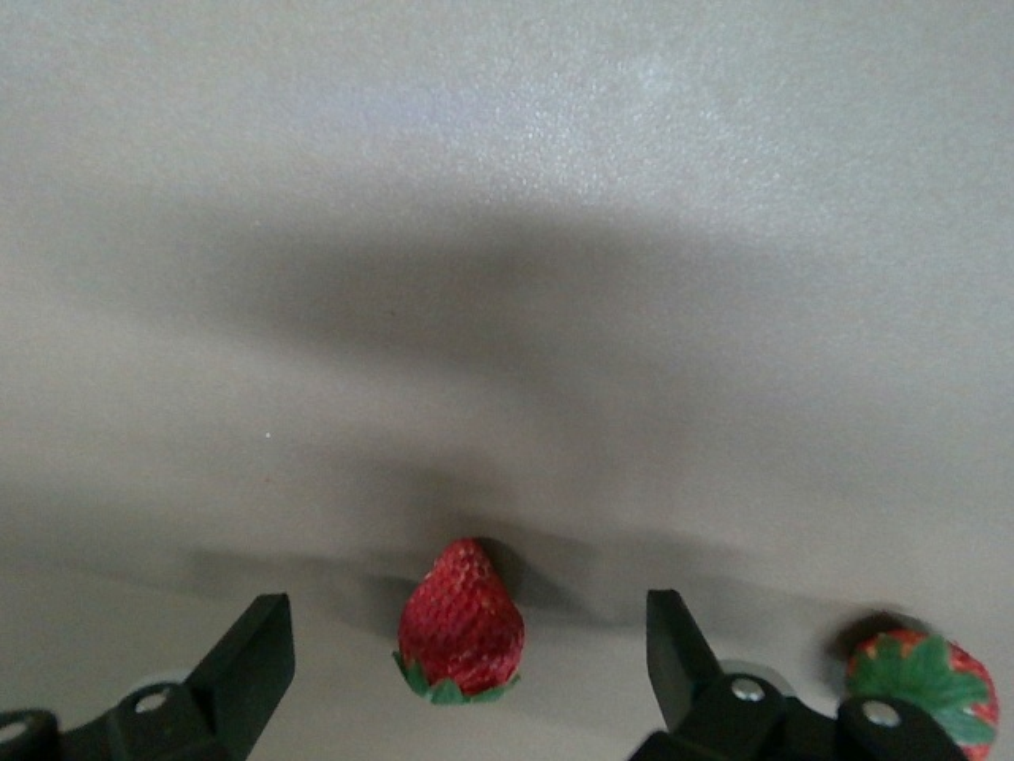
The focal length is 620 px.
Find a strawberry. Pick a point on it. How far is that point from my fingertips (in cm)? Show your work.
Where the fingertips would meet: pixel (470, 606), depth ≈ 16.4 cm
Strawberry: pixel (463, 627), depth ≈ 14.7 cm
Ahead = object depth − fingertip depth = 14.7 − 16.4 = -1.7 cm
Right of the fingertips ≈ -0.1 cm
Down from the fingertips ≈ -0.1 cm
Distance = √(ahead² + right² + down²) = √((-1.7)² + (-0.1)² + (-0.1)²) = 1.7 cm
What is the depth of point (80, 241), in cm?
14.7
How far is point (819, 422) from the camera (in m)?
0.148
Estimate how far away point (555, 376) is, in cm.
14.9
